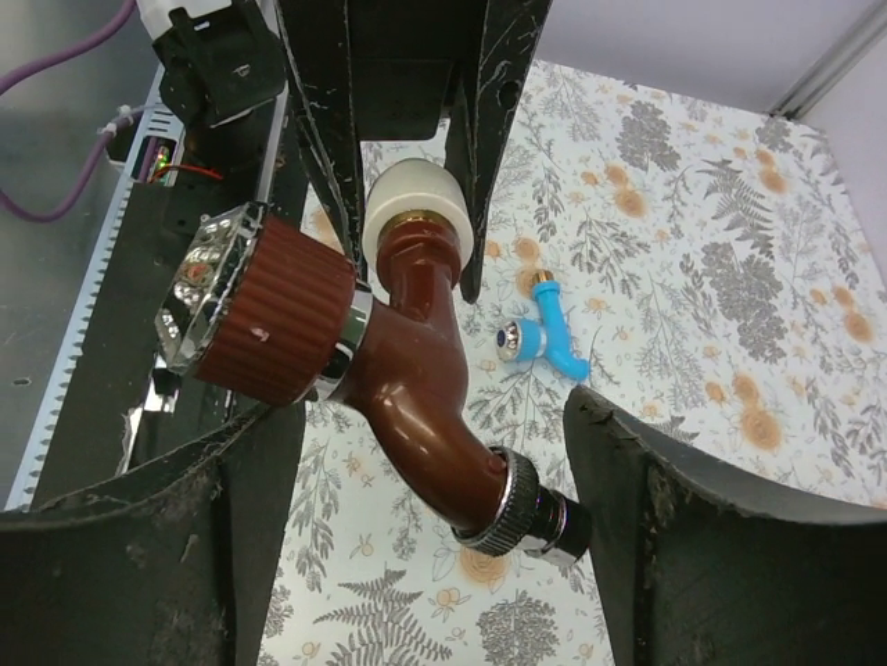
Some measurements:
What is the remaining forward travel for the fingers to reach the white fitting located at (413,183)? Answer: 7.2 cm.
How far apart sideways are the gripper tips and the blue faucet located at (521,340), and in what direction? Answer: I'd say 7.4 cm to the right.
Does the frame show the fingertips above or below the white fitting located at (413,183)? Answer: The fingertips appear below the white fitting located at (413,183) in the frame.
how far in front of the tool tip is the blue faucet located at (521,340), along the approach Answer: About 21.0 cm.
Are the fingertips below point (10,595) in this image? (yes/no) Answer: No.
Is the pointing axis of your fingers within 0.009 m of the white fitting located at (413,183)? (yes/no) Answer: no
